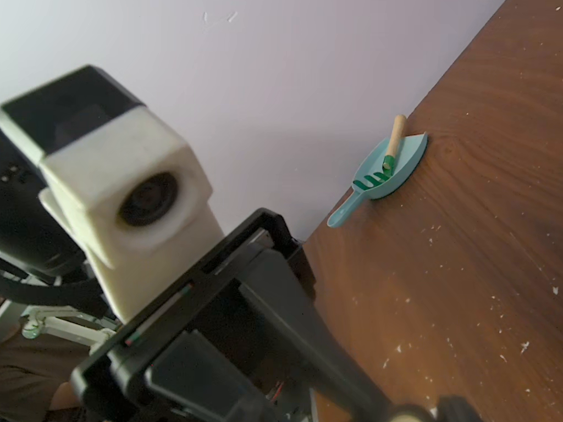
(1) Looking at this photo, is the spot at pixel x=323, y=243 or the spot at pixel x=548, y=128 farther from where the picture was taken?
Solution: the spot at pixel x=323, y=243
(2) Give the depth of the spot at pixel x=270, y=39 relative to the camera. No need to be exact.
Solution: roughly 64 cm
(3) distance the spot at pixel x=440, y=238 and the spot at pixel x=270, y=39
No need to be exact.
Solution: roughly 43 cm
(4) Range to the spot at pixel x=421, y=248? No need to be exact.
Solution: roughly 46 cm
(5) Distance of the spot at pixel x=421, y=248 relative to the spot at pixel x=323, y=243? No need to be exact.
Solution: roughly 26 cm
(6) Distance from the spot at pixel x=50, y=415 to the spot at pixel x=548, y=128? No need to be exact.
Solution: roughly 137 cm
